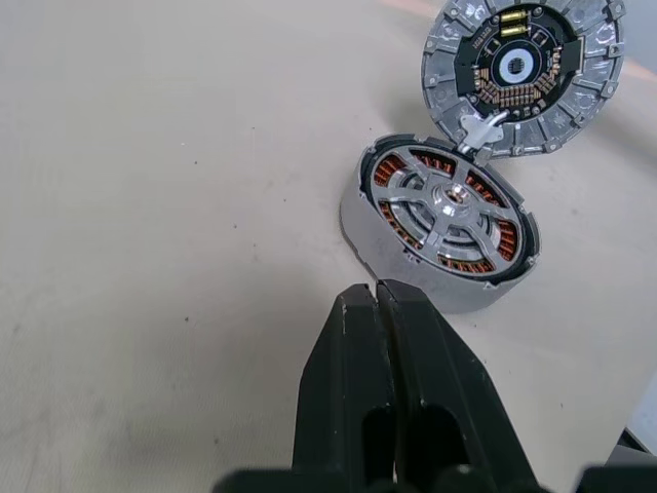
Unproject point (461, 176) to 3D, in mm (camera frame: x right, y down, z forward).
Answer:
(63, -35, 191)

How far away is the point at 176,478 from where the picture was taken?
0.103 metres

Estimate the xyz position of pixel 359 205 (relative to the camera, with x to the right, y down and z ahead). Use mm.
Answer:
(13, -18, 165)

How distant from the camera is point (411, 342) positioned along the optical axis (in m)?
0.069

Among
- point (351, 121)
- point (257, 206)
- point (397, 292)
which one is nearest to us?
point (397, 292)

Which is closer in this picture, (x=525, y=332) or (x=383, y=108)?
(x=525, y=332)

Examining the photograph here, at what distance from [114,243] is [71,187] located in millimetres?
28

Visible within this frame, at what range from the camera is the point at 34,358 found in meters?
0.107

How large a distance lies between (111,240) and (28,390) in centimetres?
5.0

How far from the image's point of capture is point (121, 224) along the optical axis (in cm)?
13.9

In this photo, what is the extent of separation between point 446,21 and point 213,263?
5.88 inches

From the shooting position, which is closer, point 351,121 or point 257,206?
point 257,206

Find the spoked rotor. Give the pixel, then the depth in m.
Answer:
(448, 204), 0.177 m

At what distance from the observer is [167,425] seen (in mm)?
109

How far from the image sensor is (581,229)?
0.242 meters

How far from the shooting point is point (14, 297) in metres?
0.114

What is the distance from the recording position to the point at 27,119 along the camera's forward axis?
14.9cm

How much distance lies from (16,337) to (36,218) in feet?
0.135
